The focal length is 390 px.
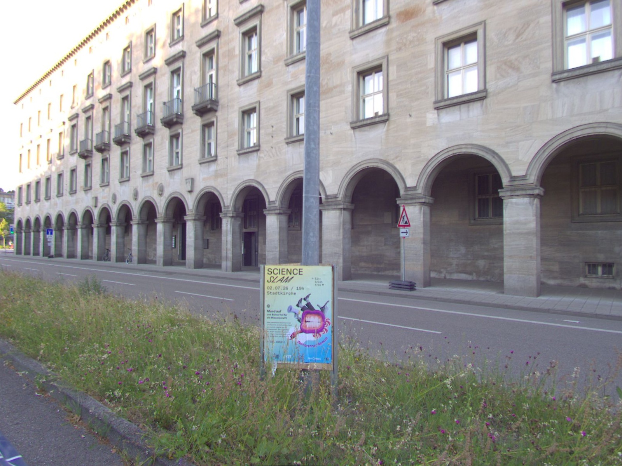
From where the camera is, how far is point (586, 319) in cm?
974

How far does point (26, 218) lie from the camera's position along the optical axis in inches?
1805

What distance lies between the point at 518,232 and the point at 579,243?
3707 millimetres

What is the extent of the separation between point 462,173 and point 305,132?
49.9 ft

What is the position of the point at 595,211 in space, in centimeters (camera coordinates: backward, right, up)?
(-1459, 1023, 77)

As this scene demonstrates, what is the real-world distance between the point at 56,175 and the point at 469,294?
140ft

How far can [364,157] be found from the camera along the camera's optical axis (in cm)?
1624

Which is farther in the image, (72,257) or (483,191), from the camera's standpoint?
(72,257)

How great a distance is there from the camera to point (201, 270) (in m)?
23.5

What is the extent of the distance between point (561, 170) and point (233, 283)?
13733 mm

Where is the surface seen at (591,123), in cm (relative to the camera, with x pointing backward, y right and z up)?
(-1161, 803, 305)

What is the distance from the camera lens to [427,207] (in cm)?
1485

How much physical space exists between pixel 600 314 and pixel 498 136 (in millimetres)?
6027

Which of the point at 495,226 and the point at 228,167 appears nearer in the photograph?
the point at 495,226

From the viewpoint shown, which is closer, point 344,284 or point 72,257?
point 344,284

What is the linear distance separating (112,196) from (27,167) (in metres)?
24.6

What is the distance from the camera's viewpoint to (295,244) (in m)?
23.0

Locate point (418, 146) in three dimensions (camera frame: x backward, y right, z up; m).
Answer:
(-14.81, 4.01, 3.14)

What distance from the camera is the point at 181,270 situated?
2399 centimetres

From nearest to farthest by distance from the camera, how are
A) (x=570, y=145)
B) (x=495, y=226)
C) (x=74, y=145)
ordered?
1. (x=570, y=145)
2. (x=495, y=226)
3. (x=74, y=145)

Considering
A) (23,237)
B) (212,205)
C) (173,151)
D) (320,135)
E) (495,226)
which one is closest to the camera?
(320,135)

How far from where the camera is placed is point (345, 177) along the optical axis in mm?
16747

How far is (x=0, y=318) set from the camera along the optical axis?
19.8 ft
